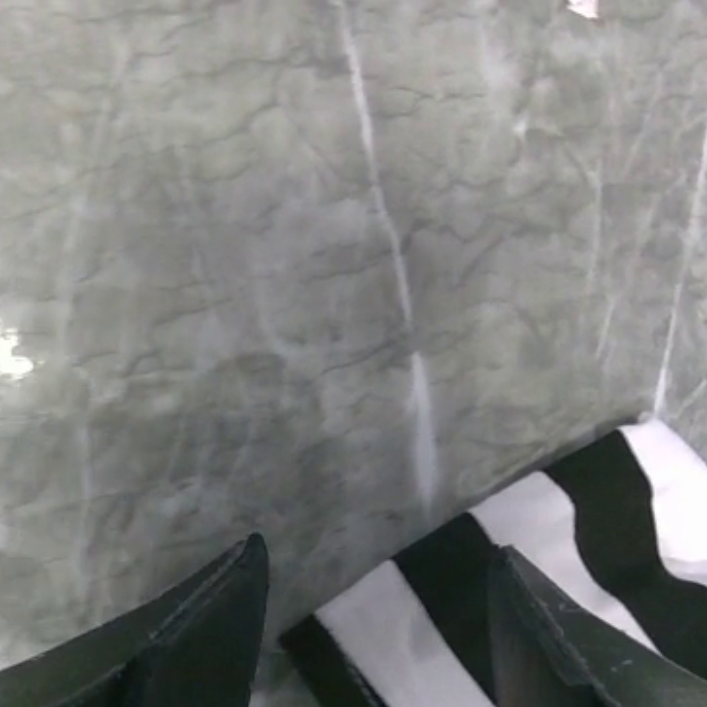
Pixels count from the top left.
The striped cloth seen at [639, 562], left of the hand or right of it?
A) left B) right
B) right
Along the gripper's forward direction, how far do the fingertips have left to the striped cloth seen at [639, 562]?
17 mm.
